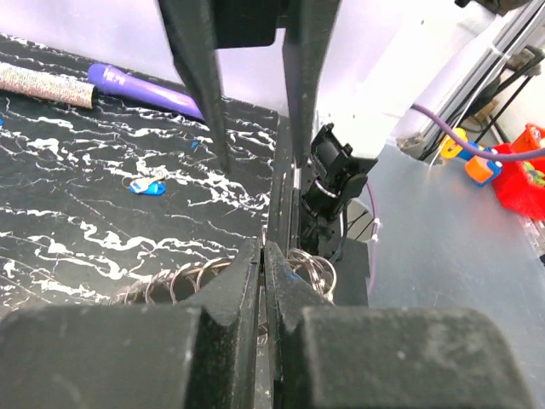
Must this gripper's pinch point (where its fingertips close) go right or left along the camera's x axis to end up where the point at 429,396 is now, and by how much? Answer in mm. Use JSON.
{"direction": "right", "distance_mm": 16}

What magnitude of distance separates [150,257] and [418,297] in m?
0.390

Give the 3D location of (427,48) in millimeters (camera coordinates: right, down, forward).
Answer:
(166, -164, 341)

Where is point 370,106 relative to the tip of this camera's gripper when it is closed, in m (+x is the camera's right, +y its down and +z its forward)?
(0.127, -0.138, 0.250)

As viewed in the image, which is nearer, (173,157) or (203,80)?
(203,80)

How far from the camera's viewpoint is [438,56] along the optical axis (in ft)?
1.129

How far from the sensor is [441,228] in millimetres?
616

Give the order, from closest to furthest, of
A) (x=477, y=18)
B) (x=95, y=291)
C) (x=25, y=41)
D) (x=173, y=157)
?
(x=477, y=18), (x=95, y=291), (x=173, y=157), (x=25, y=41)

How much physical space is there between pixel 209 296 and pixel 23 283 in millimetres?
381

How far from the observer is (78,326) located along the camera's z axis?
0.032 metres

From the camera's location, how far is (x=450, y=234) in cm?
61.2

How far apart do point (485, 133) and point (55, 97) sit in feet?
9.112

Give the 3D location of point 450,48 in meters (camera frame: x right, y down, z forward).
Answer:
(0.189, -0.163, 0.338)

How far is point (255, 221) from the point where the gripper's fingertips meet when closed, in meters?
0.357

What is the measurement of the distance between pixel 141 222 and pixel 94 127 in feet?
0.682

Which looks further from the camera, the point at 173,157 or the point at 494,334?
the point at 173,157

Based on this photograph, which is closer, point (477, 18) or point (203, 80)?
point (203, 80)

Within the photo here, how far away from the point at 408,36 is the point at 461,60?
382 millimetres

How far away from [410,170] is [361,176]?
0.319 metres

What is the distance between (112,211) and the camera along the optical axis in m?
0.449

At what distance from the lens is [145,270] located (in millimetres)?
409

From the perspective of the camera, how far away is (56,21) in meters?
0.642

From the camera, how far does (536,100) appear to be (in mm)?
2228

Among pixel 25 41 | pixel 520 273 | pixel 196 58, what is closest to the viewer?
pixel 196 58

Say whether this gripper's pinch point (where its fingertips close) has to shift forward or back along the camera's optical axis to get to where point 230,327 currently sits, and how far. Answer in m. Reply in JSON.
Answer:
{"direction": "back", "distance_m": 0.108}

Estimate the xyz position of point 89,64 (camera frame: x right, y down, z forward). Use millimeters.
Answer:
(-346, -280, 646)

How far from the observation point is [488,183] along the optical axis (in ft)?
2.492
